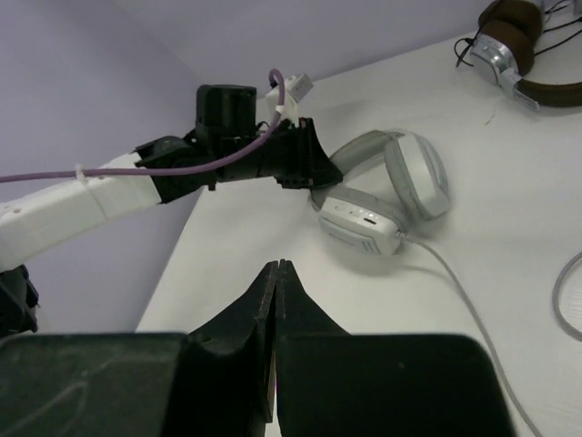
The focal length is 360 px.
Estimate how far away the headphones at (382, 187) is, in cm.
43.3
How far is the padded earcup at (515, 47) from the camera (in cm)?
45.0
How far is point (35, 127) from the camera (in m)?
0.705
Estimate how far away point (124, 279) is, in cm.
83.8
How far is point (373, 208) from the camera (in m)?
0.418
